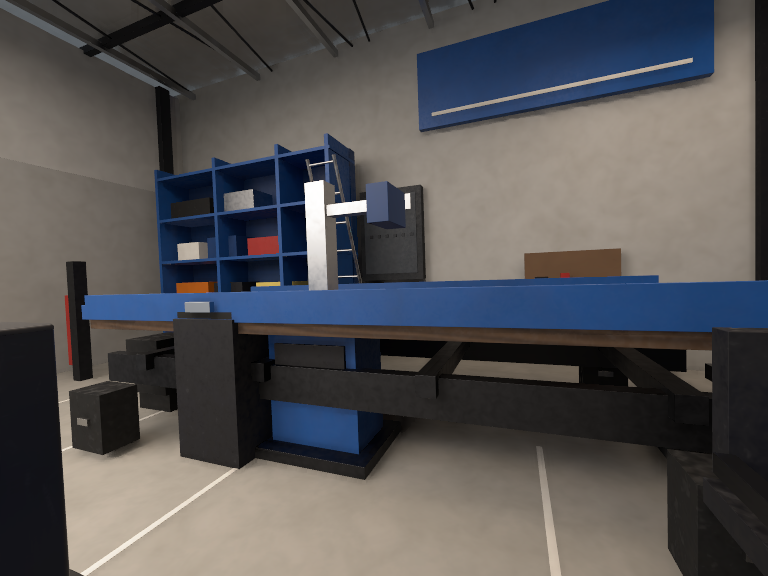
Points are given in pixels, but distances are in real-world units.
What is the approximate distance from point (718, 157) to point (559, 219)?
5.703ft

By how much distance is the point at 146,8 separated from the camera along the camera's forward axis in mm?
4594

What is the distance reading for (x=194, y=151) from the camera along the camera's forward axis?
6.843m

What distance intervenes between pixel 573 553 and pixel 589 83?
4.895 m

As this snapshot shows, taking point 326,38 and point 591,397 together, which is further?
point 326,38

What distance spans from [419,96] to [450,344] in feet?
13.014

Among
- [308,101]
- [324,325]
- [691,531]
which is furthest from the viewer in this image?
[308,101]

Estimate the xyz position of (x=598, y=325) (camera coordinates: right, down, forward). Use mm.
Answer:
(945, 165, 1501)

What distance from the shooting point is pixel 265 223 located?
18.803 ft

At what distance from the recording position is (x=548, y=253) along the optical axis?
14.696 ft

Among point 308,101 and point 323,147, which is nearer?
point 323,147

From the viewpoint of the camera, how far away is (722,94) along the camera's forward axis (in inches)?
153.15

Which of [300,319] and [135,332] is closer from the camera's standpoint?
[300,319]

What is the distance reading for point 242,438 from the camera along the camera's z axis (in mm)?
2299

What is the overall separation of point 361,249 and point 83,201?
4.420m

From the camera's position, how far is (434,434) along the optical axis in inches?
105.17

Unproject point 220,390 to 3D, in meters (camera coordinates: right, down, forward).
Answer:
(-1.102, 0.691, 2.298)

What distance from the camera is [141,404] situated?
347.5 cm

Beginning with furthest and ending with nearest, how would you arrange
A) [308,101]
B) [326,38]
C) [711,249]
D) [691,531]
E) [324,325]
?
[308,101], [326,38], [711,249], [324,325], [691,531]

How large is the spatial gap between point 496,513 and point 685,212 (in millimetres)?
4306

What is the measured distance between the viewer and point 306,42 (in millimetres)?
5754

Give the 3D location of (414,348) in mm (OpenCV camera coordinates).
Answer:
(317, 630, 3548)

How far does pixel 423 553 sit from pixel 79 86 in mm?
7609
